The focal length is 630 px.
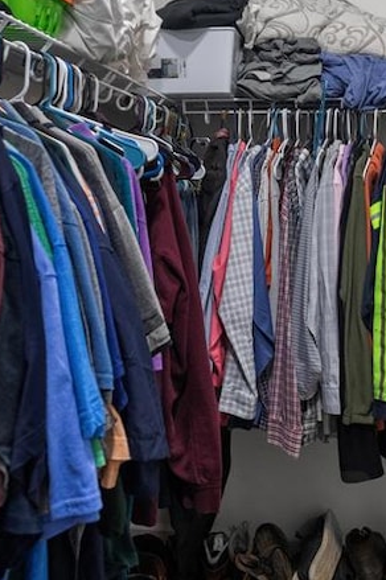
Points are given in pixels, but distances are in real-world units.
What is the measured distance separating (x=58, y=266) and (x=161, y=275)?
17.4 inches

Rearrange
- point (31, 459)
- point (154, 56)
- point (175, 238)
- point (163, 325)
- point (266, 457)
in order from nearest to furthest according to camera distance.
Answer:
point (31, 459) → point (163, 325) → point (175, 238) → point (154, 56) → point (266, 457)

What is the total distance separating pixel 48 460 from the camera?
87cm

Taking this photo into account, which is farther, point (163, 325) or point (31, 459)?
point (163, 325)

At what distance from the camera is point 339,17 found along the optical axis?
202 centimetres

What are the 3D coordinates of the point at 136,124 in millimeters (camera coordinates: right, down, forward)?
(-166, -501, 1869)

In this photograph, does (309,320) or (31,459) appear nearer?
(31,459)

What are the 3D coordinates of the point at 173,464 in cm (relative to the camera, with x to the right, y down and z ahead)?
(-3, 35, 133)

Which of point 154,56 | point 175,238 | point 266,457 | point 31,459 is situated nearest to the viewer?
point 31,459

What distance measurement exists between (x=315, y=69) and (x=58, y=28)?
3.03 feet

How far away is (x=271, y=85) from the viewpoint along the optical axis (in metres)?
2.01

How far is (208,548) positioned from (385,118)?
1.67 metres

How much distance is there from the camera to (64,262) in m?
0.95

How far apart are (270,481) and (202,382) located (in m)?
1.36

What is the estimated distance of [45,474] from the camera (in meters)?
0.87

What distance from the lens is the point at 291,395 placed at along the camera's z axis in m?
1.92

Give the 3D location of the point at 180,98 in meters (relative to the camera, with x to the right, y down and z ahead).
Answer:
(-0.04, -0.67, 2.13)

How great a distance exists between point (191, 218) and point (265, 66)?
59 cm

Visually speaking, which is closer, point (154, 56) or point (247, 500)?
point (154, 56)

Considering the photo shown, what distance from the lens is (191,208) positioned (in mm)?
1914

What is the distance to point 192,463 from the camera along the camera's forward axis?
4.38 feet

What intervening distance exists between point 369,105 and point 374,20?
12.3 inches

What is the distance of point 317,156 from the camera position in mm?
1950
